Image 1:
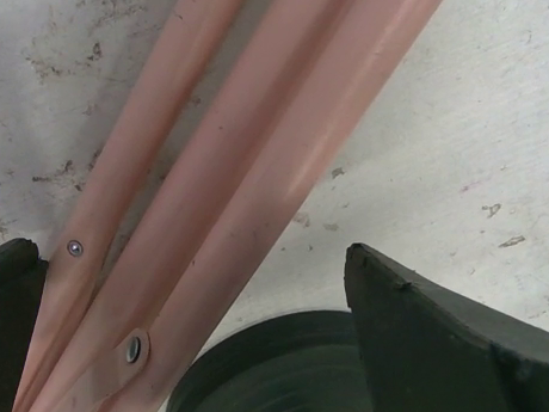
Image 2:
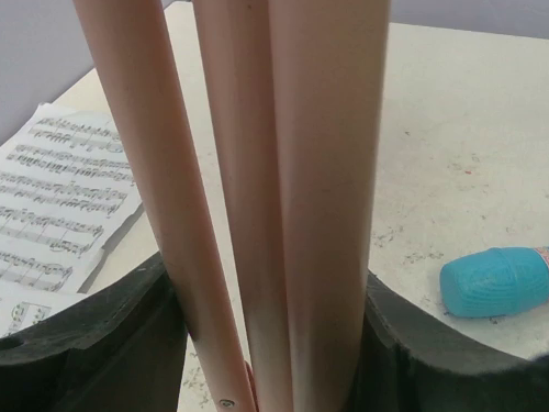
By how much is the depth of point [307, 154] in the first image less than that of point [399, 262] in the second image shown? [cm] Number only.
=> 24.7
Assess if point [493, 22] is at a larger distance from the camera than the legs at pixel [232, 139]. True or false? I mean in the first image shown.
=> True
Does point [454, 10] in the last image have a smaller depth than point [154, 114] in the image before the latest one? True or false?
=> False
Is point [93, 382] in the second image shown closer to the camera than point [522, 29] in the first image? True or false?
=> True
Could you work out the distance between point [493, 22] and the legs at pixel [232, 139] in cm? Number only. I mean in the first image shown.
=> 9.0
